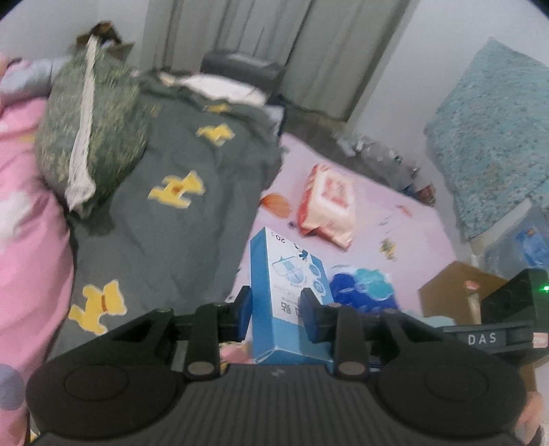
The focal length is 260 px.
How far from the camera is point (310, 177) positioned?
53.6cm

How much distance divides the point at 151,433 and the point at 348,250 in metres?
0.482

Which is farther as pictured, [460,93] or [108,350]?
[460,93]

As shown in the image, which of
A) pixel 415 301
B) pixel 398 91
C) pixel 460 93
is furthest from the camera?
pixel 398 91

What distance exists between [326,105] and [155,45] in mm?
1792

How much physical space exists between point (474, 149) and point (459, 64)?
78.5cm

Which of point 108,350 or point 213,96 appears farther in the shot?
point 213,96

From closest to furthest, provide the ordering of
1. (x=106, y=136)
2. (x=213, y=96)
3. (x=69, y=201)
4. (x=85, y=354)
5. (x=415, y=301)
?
(x=85, y=354) → (x=69, y=201) → (x=106, y=136) → (x=415, y=301) → (x=213, y=96)

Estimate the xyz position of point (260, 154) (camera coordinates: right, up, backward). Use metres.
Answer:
(-0.031, 0.157, -0.477)

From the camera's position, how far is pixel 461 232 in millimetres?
1246

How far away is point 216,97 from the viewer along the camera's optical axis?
0.585 m

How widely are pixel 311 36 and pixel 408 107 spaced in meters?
0.993

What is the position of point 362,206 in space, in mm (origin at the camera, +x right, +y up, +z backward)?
(211, 73, -603)

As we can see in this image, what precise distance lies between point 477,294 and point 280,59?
86.96 inches

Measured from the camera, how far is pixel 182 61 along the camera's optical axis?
1931mm

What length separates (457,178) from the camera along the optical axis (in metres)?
1.326

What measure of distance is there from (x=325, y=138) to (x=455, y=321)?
1821mm

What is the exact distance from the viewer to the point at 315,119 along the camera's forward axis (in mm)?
2099

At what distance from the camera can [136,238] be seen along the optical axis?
0.285 metres

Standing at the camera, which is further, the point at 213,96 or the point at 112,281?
the point at 213,96

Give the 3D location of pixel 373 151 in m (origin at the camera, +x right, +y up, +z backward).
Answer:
(0.754, 0.660, -1.824)

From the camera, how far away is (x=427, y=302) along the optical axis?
439 mm

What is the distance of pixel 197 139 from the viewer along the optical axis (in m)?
0.432
